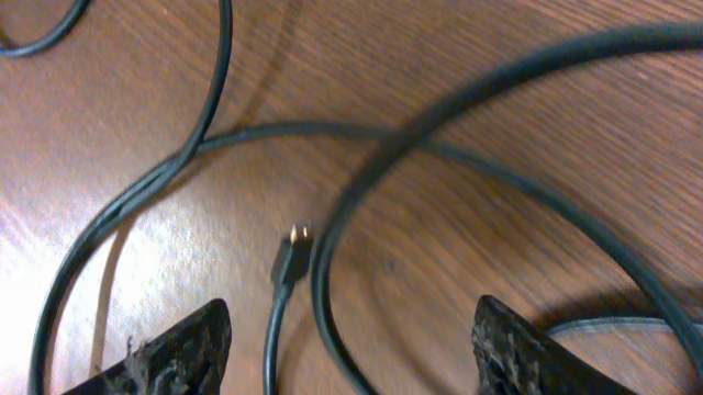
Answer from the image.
- How wide does the smaller plug @ (291, 263) measure? Give it in mm. Just the number.
= 14
- How long is the smaller plug @ (291, 263), measured along its longest visible side? Give it in mm. Just the number.
= 28
- depth from camera for the smaller plug @ (291, 263)
Give it in mm. Just the number.
= 146
